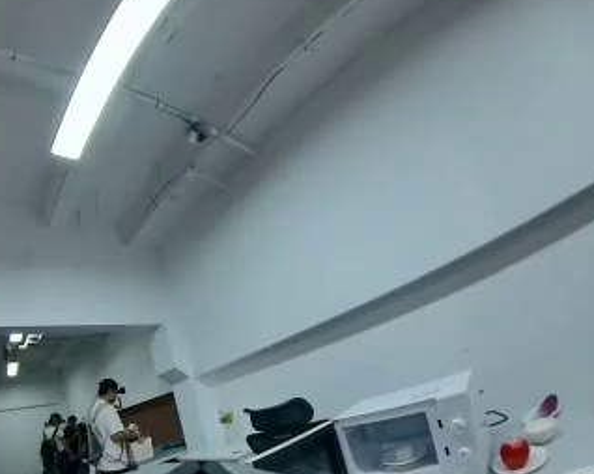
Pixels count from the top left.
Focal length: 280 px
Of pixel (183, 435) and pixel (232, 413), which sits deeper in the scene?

pixel (183, 435)

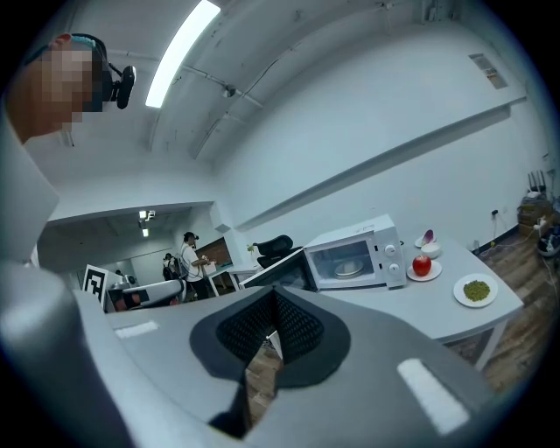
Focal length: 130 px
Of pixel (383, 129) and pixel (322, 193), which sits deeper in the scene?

pixel (322, 193)

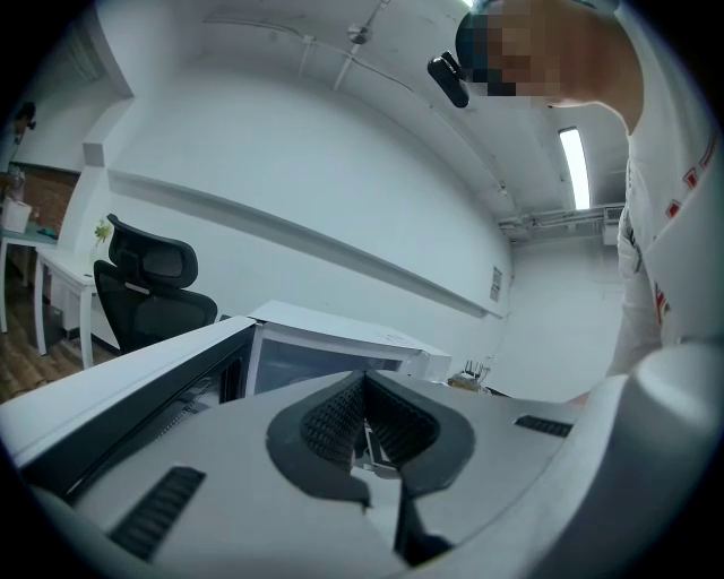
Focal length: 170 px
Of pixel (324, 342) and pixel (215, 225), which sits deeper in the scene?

pixel (215, 225)

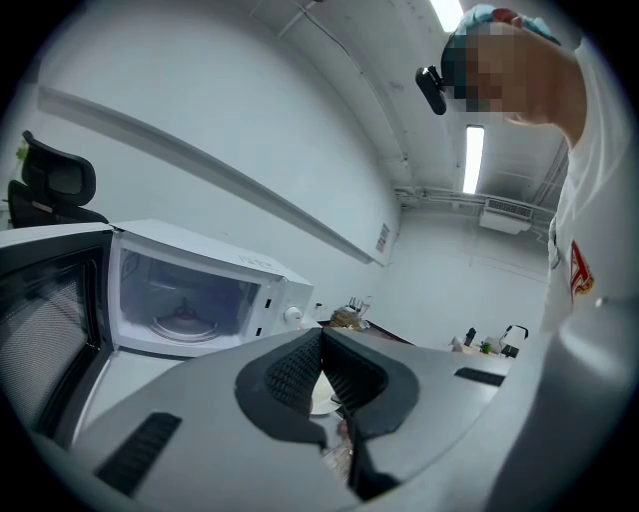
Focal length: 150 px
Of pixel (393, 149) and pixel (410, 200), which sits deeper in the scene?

pixel (410, 200)

